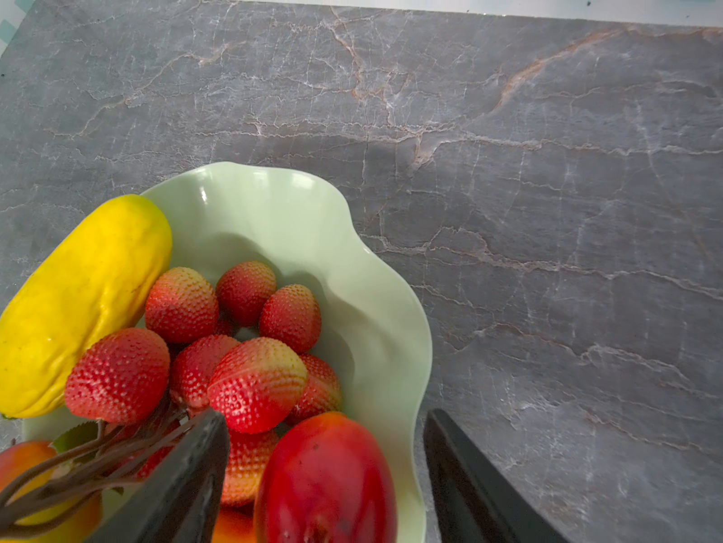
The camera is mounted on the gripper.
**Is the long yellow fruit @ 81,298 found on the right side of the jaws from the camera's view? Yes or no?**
no

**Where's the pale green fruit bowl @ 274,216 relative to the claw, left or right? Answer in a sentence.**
Relative to my fingers, the pale green fruit bowl @ 274,216 is on my left.

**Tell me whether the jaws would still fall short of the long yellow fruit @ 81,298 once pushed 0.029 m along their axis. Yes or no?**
yes

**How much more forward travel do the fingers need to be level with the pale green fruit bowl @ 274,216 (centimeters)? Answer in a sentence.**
The pale green fruit bowl @ 274,216 lies ahead of the gripper tips, along the gripper axis, by 11.4 cm.

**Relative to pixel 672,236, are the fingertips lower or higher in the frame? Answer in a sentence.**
In the frame, the fingertips appear lower than pixel 672,236.

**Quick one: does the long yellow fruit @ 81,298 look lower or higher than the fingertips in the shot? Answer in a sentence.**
The long yellow fruit @ 81,298 is higher in the shot.

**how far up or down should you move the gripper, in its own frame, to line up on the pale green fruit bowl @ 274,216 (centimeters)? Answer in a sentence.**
The TCP, moving up or down in the gripper's frame to center on the pale green fruit bowl @ 274,216, needs to go 3.0 cm up.

